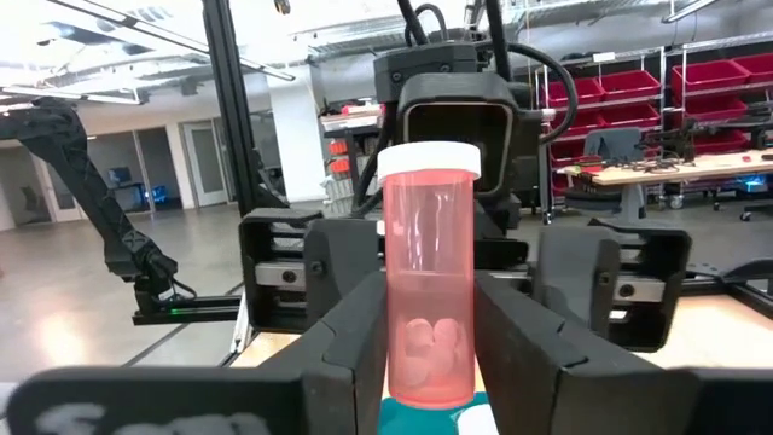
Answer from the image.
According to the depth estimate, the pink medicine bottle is 8.8 centimeters from the camera.
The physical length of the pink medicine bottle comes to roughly 5.9 centimeters.
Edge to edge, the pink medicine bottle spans 2.0 centimeters.
